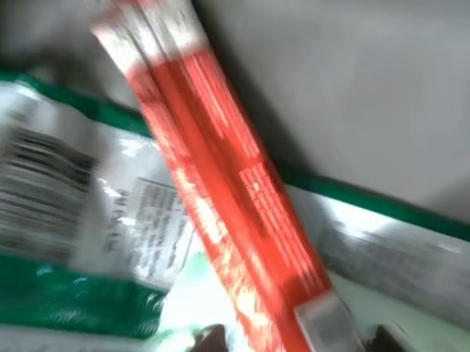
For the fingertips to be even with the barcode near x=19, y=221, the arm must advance 3.8 centimetres.
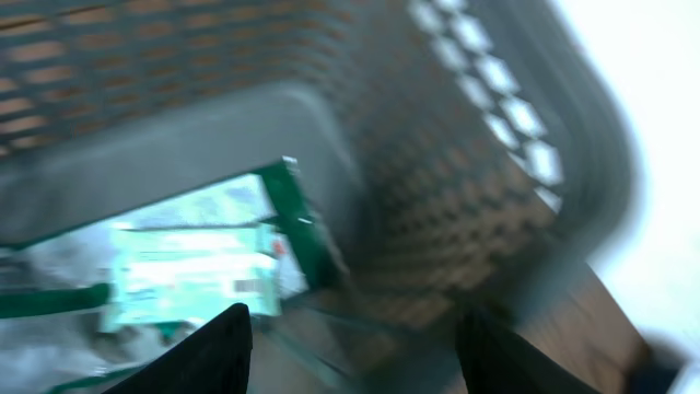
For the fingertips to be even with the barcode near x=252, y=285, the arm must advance 18.0 centimetres.
